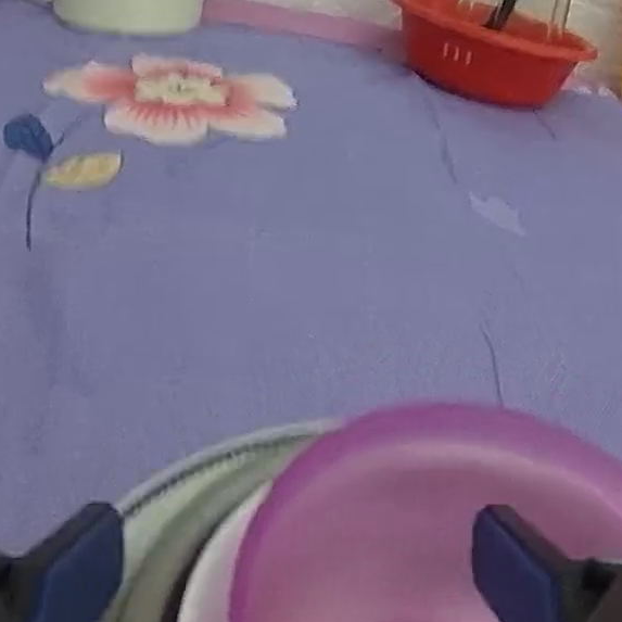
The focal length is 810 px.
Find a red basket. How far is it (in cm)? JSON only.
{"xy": [516, 68], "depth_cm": 59.4}
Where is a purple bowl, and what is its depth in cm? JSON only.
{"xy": [395, 558], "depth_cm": 15.5}
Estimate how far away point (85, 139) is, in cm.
41.3
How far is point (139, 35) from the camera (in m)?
0.609
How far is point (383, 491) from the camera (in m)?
0.152
